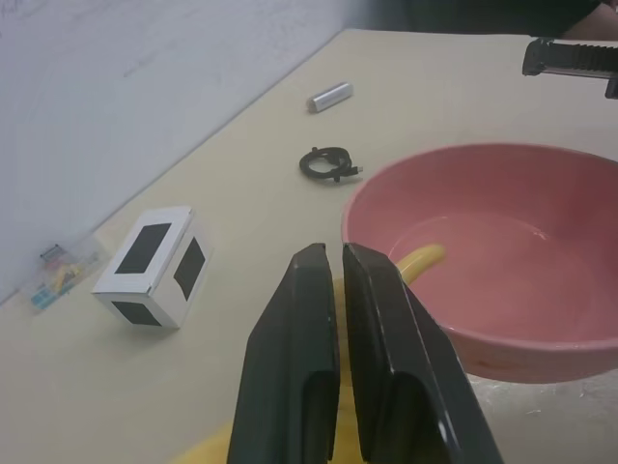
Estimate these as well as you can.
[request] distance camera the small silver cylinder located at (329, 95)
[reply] 0.651 m
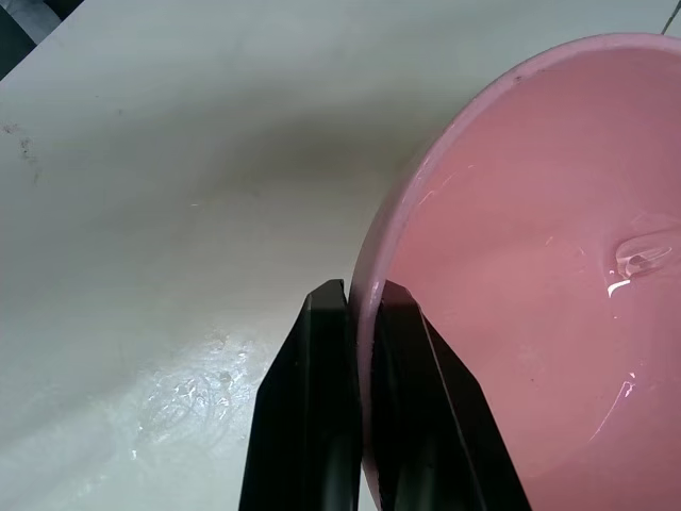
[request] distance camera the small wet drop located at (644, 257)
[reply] 0.147 m
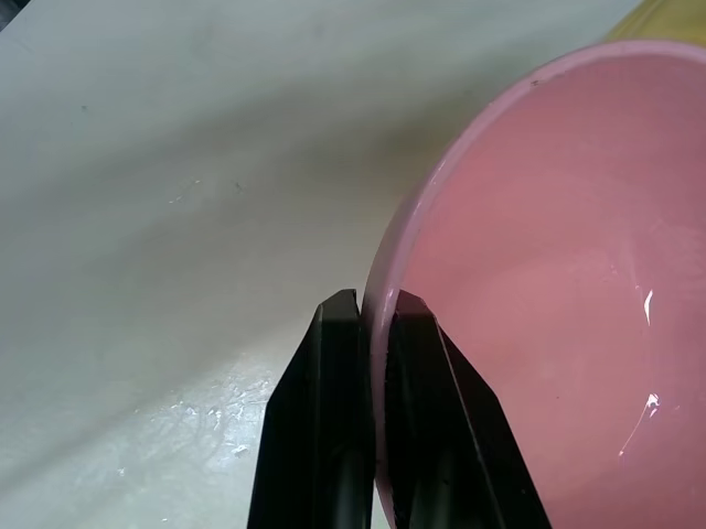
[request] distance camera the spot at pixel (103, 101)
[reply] 0.233 m
